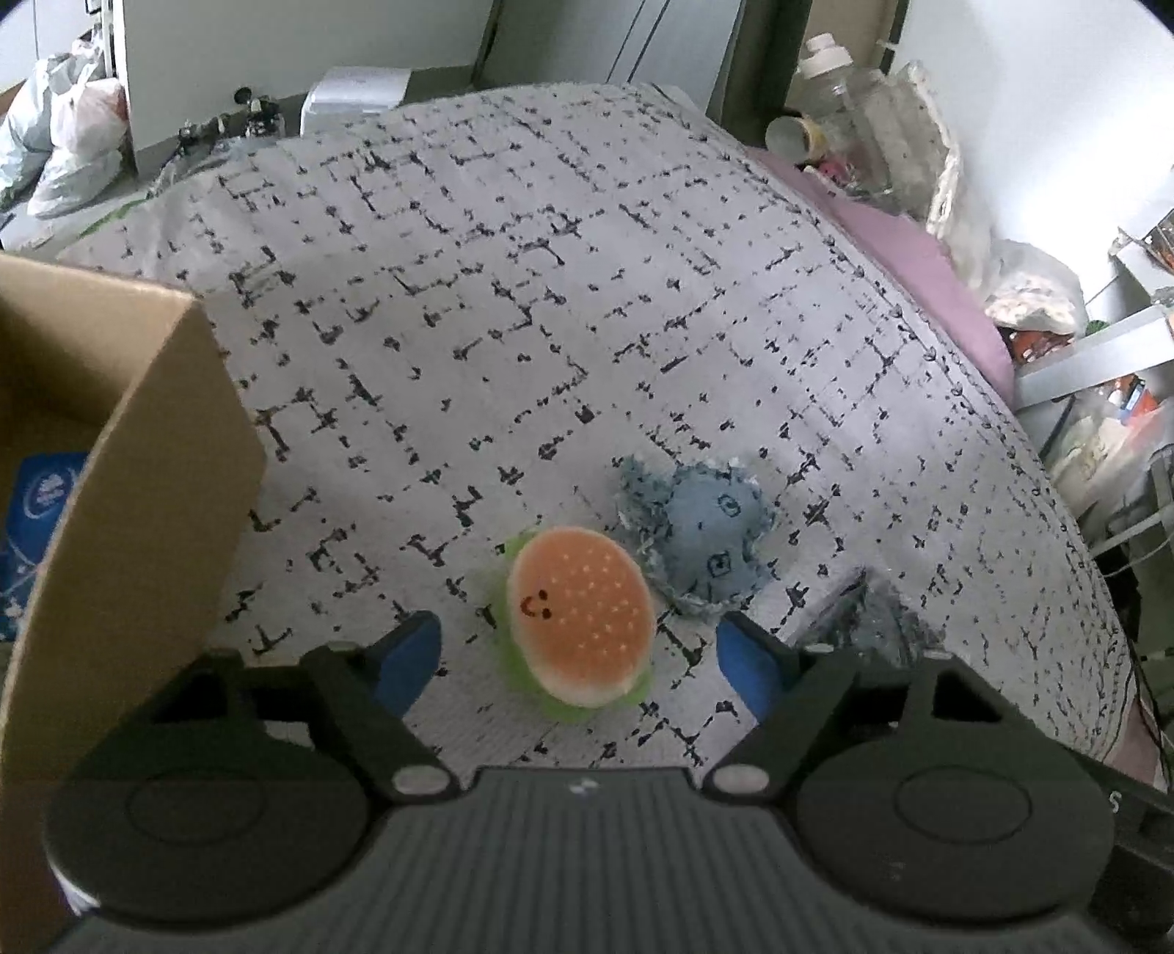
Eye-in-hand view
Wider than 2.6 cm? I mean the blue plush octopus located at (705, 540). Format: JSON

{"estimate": true}

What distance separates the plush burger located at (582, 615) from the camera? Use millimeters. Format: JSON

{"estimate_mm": 159}

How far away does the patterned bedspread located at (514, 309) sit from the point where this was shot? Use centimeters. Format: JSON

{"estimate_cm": 24.3}

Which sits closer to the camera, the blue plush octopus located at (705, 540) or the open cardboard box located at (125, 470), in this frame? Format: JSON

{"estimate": "open cardboard box"}

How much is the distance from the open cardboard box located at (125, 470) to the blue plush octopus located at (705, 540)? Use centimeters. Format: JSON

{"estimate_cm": 18.5}

